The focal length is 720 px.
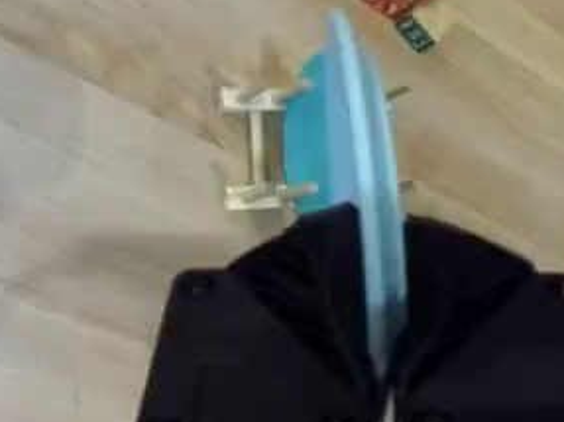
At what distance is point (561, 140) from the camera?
23.21 inches

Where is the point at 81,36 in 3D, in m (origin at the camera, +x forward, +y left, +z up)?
(0.475, 0.127, 0.112)

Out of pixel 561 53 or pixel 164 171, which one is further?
pixel 561 53

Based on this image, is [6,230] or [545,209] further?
[545,209]

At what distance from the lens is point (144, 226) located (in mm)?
481

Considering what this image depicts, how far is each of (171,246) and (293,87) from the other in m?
0.133

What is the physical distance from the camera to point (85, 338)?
0.467 m

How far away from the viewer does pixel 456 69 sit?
0.561 m

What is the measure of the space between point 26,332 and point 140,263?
7.6 centimetres

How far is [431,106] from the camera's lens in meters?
0.552

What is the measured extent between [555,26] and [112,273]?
413 mm

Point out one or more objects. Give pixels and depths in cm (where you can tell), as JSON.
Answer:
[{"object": "light blue plate", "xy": [372, 209]}, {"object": "small wooden dish rack", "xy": [254, 150], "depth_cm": 49.7}, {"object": "darker teal plate", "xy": [321, 134]}]

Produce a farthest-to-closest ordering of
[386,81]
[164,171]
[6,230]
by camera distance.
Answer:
[386,81]
[164,171]
[6,230]

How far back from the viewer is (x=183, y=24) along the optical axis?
49.5 cm

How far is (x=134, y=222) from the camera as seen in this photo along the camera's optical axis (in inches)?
18.89

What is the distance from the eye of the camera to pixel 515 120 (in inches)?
22.67

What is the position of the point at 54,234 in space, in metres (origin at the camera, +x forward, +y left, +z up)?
(0.465, 0.138, -0.014)

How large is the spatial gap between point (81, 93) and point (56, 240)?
3.71 inches
